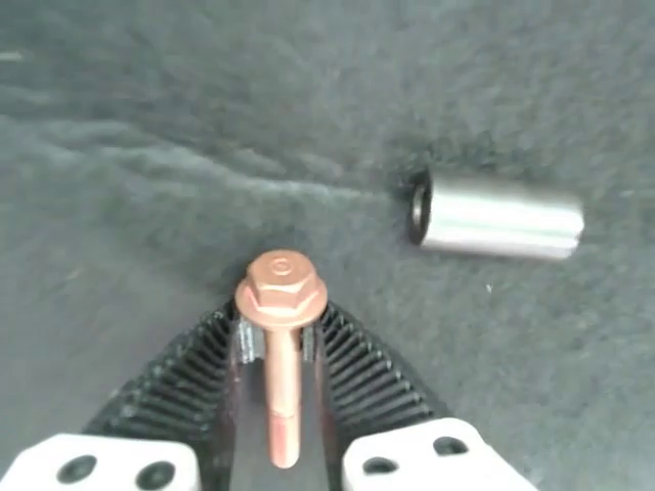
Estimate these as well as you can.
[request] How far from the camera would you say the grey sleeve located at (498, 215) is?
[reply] 10.6 cm
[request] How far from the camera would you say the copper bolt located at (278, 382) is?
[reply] 12.4 cm
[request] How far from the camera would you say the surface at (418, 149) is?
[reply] 10.4 cm
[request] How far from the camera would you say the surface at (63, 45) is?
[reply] 9.4 cm
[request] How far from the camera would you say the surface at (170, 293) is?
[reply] 12.7 cm
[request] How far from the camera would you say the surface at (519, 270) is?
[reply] 12.1 cm
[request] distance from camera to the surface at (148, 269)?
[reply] 12.3 cm
